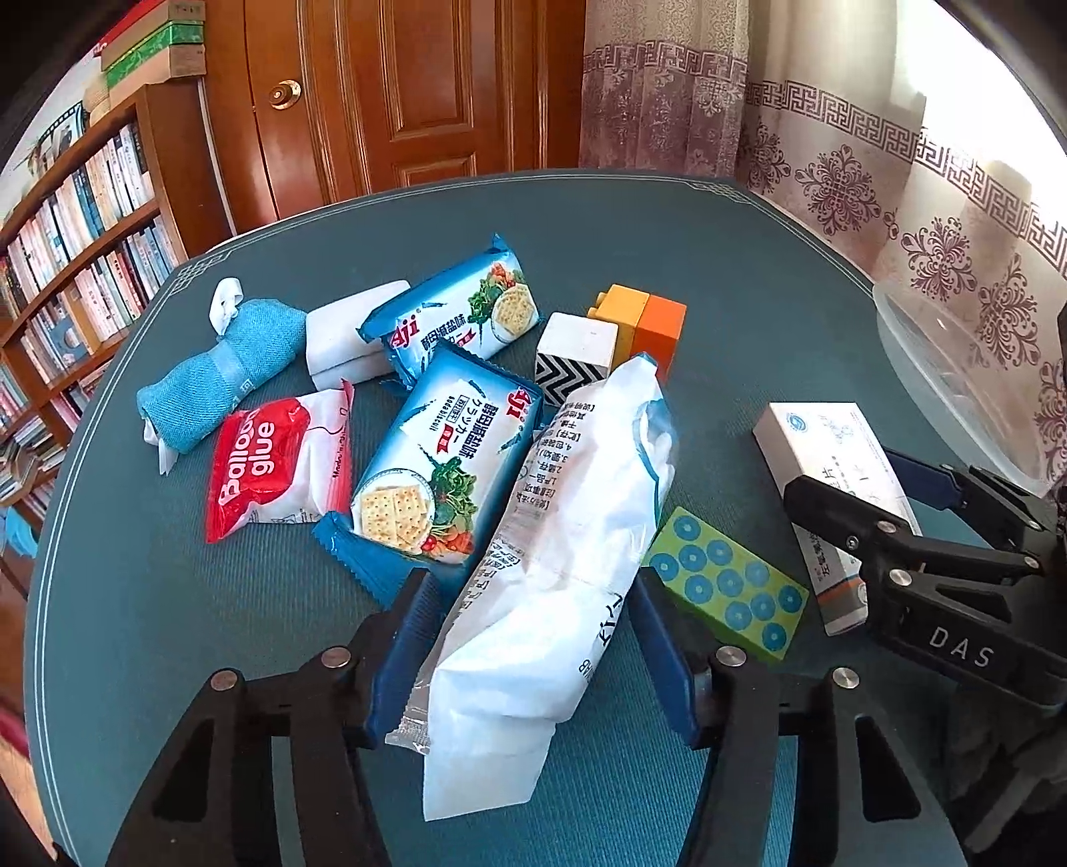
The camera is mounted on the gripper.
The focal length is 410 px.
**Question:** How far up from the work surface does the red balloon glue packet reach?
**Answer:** roughly 2.6 cm

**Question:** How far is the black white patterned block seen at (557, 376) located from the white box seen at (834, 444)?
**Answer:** roughly 12.4 cm

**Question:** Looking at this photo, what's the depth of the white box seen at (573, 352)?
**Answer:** roughly 15.5 cm

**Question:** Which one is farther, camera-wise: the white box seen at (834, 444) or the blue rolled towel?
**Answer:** the blue rolled towel

